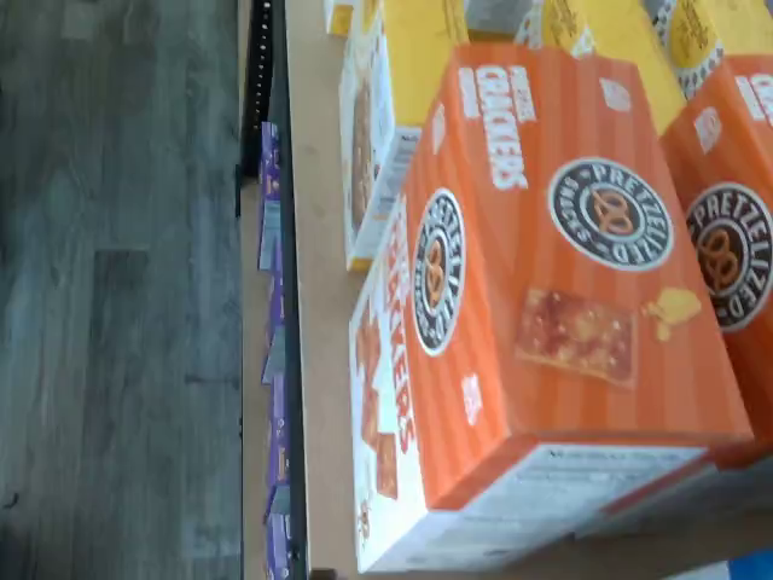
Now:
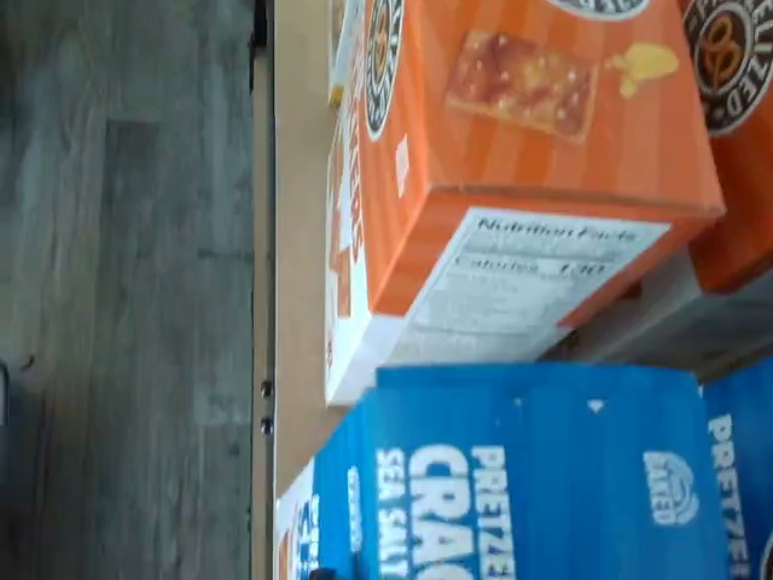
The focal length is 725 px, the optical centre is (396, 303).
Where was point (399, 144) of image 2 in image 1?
[466, 377]
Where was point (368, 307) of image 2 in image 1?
[426, 503]
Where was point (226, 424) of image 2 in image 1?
[214, 558]
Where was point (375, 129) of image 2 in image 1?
[430, 345]
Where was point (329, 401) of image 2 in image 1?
[363, 569]
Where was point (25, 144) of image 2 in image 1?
[14, 277]
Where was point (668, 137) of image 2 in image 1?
[700, 374]
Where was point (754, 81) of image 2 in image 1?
[753, 290]
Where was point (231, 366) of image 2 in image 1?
[219, 495]
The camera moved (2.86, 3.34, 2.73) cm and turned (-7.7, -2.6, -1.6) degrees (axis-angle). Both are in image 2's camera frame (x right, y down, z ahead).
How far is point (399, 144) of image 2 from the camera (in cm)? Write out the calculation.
Same point in image 1: (466, 377)
Lens distortion: small
Without the rotation = (466, 377) rotated by (7.7, 2.6, 1.6) degrees = (498, 282)
Disparity in y = 282 - 144 = 138 px
Pixels from centre = 282 - 303 = -21 px
Depth = (focal length * move down - pixels from centre * move ahead) / disparity = (725 * 3.34 - (-21) * 2.73) / 138 = (2421.5 - (-57.33)) / 138 = 2478.83 / 138 = 18.0 cm
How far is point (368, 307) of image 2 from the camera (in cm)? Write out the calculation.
Same point in image 1: (426, 503)
Lens distortion: small
Without the rotation = (426, 503) rotated by (7.7, 2.6, 1.6) degrees = (454, 403)
Disparity in y = 403 - 307 = 96 px
Pixels from centre = 403 - 303 = 100 px
Depth = (focal length * move down - pixels from centre * move ahead) / disparity = (725 * 3.34 - 100 * 2.73) / 96 = (2421.5 - 273) / 96 = 2148.5 / 96 = 22.4 cm
